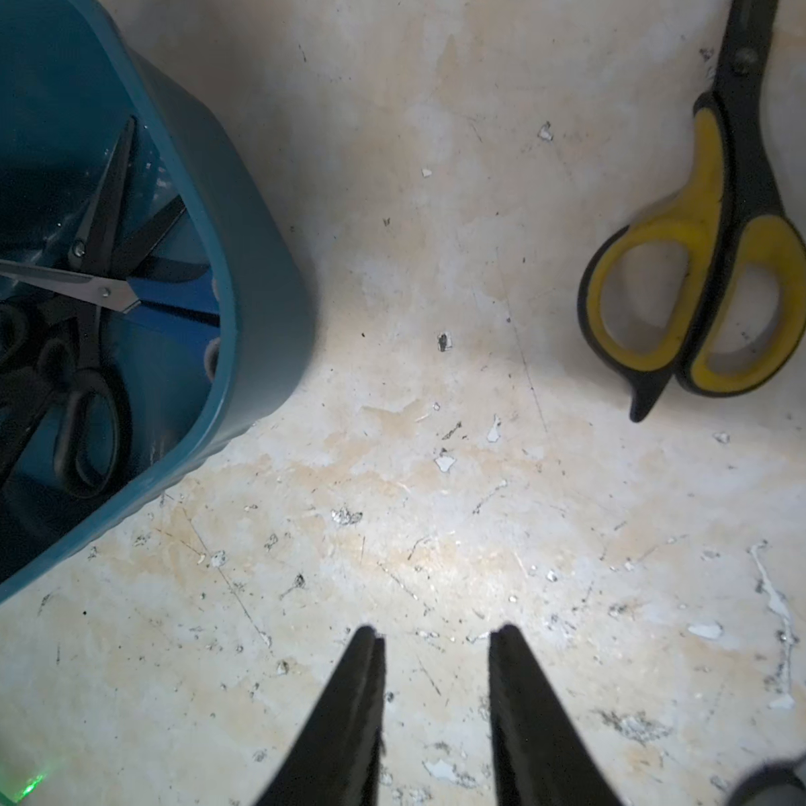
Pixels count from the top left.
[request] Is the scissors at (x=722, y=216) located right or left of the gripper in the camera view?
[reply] right
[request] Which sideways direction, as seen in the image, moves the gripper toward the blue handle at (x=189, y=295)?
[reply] left
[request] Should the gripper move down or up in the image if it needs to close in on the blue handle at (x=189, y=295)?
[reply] up
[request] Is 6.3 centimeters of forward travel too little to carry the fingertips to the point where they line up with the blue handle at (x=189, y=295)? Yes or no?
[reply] yes
